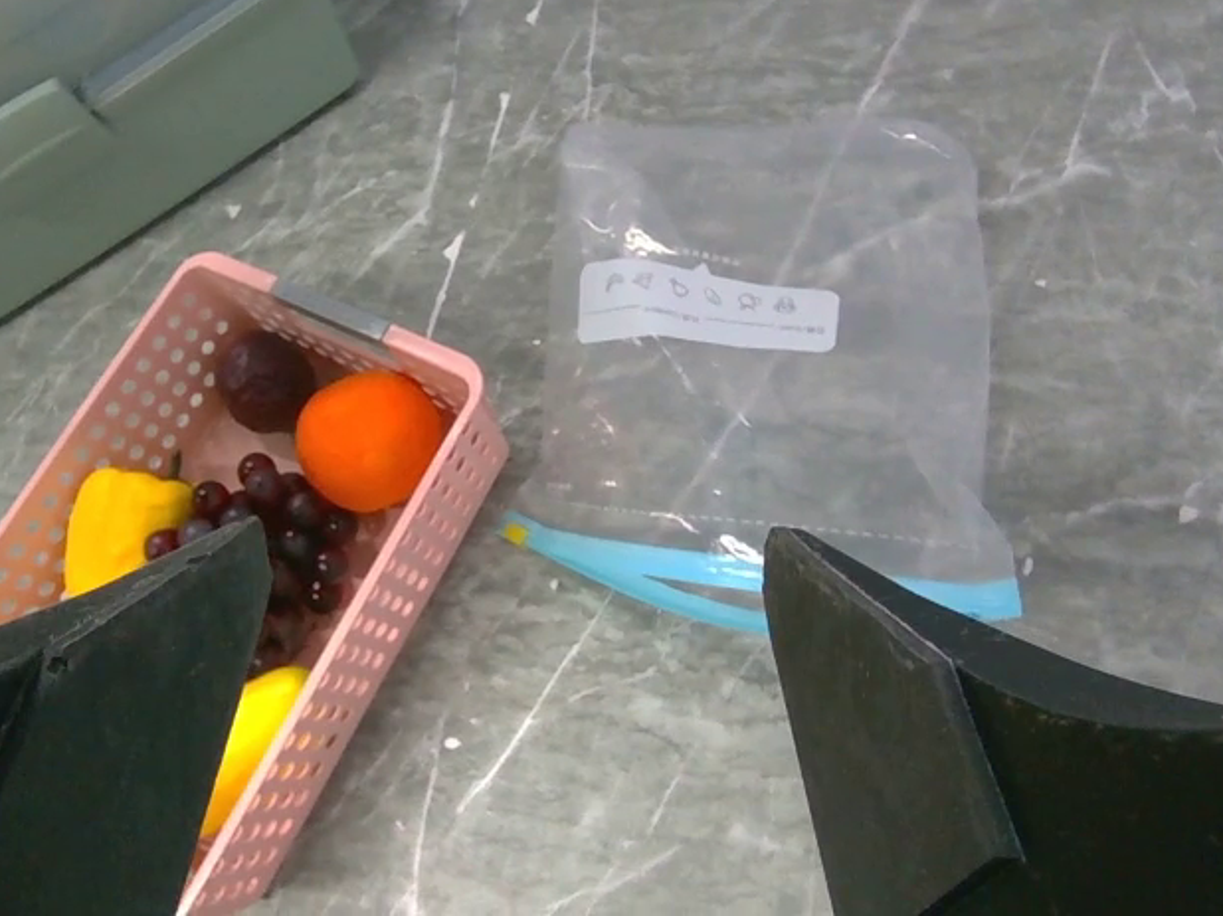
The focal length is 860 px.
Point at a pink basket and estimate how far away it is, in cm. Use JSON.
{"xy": [151, 412], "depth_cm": 49.8}
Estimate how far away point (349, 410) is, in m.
0.43
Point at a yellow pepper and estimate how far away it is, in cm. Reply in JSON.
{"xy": [133, 501], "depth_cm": 44.8}
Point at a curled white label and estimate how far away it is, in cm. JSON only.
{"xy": [646, 297], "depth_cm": 39.3}
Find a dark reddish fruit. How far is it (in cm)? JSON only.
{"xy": [268, 380], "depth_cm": 48.4}
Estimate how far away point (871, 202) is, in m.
0.48
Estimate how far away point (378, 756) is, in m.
0.44
